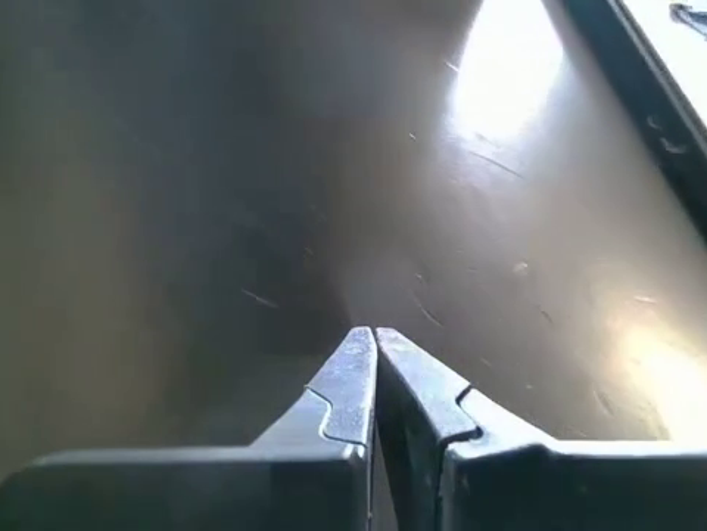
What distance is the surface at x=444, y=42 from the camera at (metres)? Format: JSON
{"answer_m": 0.300}
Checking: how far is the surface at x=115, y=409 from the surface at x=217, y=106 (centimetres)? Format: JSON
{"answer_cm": 13.9}
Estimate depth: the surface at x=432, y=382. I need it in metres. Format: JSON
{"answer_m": 0.078}
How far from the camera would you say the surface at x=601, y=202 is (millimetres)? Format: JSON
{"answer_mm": 291}
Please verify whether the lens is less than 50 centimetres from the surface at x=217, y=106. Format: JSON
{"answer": true}
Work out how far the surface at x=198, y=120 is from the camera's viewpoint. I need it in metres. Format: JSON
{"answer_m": 0.214}
